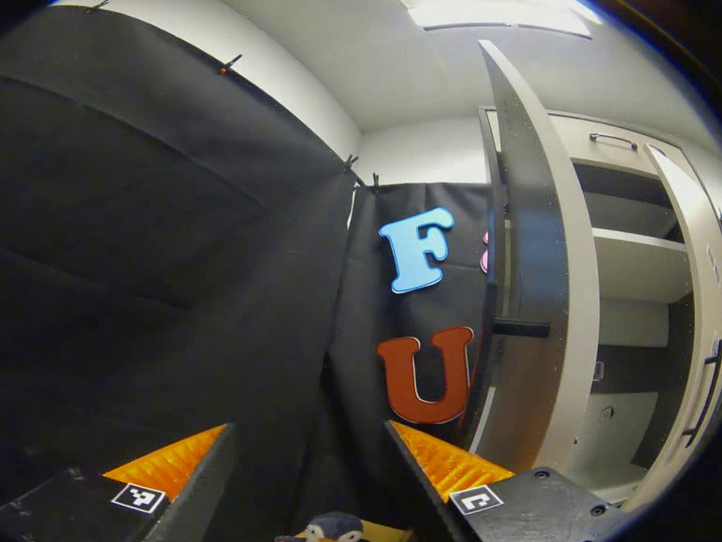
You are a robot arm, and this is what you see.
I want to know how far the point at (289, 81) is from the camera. I'd say 1.51 m.
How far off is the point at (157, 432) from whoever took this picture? Depth: 0.49 m.
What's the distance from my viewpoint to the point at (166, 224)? It's about 0.56 m away.
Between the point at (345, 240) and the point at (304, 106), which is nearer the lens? Should be the point at (345, 240).
